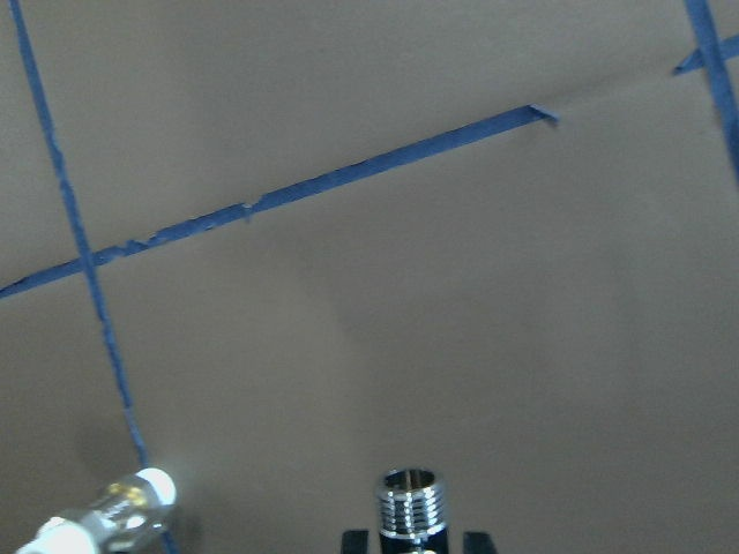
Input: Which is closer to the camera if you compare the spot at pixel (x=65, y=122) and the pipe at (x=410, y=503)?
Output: The pipe at (x=410, y=503)
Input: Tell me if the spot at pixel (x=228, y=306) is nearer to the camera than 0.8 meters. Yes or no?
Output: Yes
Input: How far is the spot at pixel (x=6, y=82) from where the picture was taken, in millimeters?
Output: 376 millimeters
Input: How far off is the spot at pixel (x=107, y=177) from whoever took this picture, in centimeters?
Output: 36.0 centimeters
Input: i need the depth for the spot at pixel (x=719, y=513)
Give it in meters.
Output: 0.280 meters
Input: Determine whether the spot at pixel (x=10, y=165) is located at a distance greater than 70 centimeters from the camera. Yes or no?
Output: No
